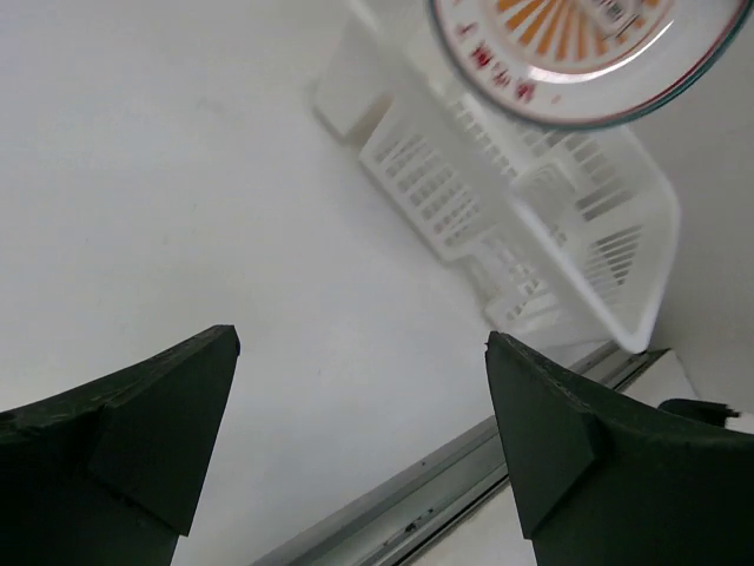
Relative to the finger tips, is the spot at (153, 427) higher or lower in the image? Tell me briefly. The spot at (153, 427) is lower in the image.
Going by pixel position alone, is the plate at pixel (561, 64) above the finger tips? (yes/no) Yes.
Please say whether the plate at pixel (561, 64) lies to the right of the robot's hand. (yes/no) yes
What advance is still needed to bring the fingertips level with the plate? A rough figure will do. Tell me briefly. About 22 cm.
